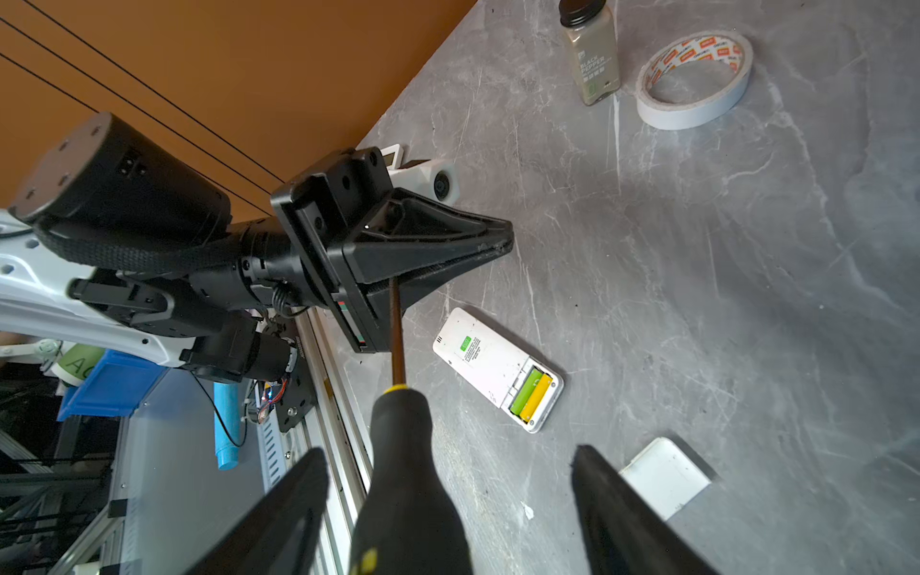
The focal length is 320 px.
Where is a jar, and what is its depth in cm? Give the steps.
Pixel: (592, 53)
Endpoints: (570, 54), (617, 42)
Apparent size = √((617 − 570)² + (54 − 42)²) = 49 px
Physical size ≈ 4.8 cm
Depth = focal length × physical size / apparent size = 320 × 4.8 / 49 = 31.3 cm
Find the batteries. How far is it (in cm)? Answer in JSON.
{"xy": [533, 398], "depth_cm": 29.0}
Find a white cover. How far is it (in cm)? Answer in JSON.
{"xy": [664, 475], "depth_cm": 23.4}
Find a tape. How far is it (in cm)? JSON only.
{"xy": [691, 113], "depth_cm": 30.6}
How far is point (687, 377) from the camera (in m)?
0.25
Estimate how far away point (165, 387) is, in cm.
71.8
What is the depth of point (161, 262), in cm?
15.9
